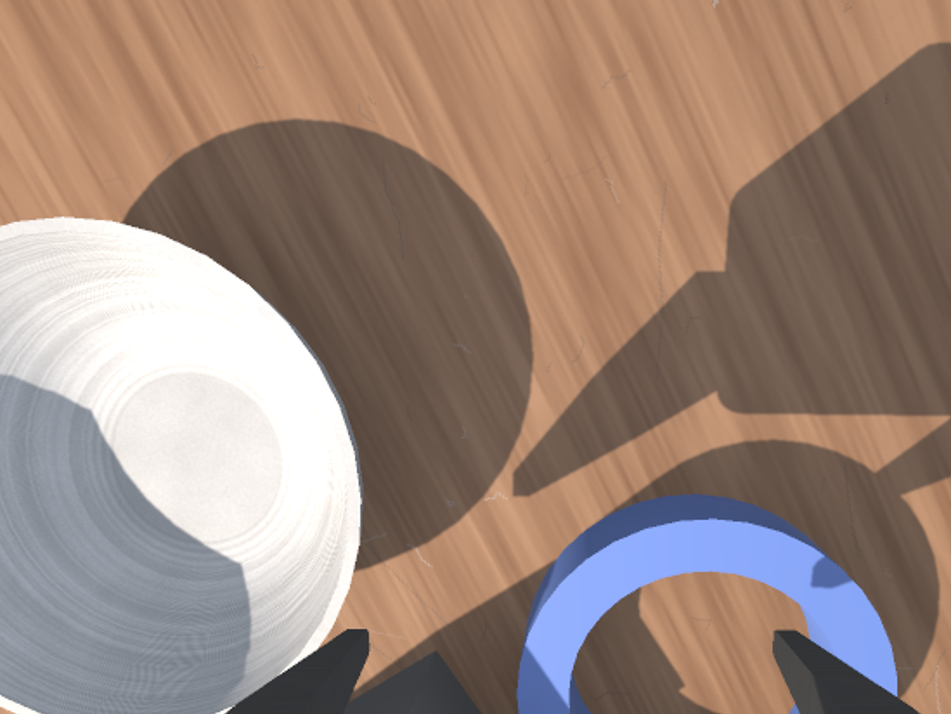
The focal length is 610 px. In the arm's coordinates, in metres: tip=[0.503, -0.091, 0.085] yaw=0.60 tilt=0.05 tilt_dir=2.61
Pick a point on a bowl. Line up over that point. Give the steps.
Bowl: pixel (158, 484)
Going straight down, the gripper lands at: (570, 610)
Error right in the image ≈ -0.129 m
Error up in the image ≈ 0.030 m
Image right, in the arm's axes = (cos(yaw), sin(yaw)) = (cos(0.60), sin(0.60)) = (0.825, 0.565)
Image up, in the arm's axes = (-sin(yaw), cos(yaw)) = (-0.565, 0.825)
Move = error right × image right + error up × image up = -0.129 × (0.825, 0.565) + 0.030 × (-0.565, 0.825) = (-0.123, -0.048) m
Goal = tip + move = (0.503, -0.091) + (-0.123, -0.048) = (0.380, -0.139) m
Length of the move = √((-0.123)² + (-0.048)²) = 0.132 m
Lined up already (within 0.02 m)? 0.132 ≥ 0.02, so no
